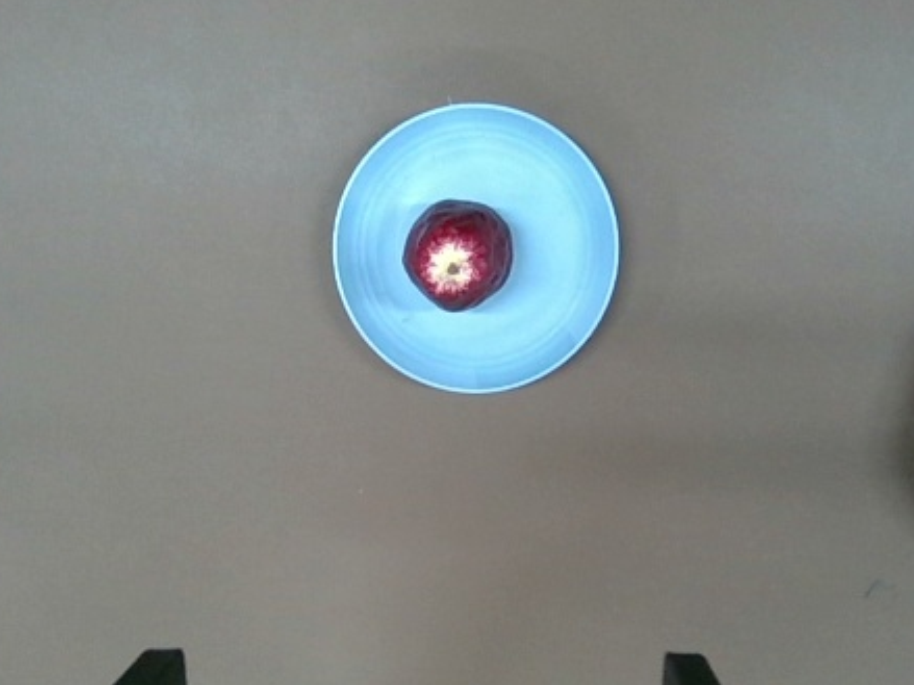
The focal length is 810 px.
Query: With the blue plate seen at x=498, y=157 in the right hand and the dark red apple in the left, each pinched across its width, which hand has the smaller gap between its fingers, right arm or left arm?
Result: left arm
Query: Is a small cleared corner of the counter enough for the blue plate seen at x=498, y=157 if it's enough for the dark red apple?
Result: no
